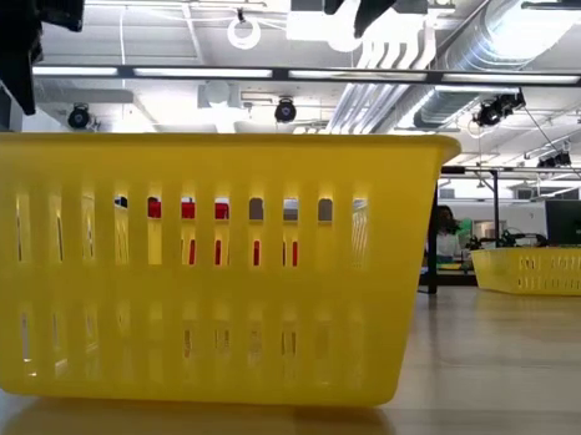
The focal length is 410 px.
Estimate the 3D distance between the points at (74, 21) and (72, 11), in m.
0.019
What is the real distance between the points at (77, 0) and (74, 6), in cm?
0.8
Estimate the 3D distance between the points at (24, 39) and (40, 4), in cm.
4.5
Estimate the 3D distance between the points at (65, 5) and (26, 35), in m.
0.060
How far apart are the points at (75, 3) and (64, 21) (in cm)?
3.2
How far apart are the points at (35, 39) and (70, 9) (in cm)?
5.4
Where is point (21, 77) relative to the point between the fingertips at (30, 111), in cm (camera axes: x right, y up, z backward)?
0.6, 2.7, 2.6
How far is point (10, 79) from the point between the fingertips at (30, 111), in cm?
3.9
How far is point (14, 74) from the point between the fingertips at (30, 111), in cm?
4.2
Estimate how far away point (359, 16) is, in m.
0.373
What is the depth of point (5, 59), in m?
0.406
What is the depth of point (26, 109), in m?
0.427
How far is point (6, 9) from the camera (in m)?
0.349
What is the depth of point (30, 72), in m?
0.417
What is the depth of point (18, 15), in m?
0.390
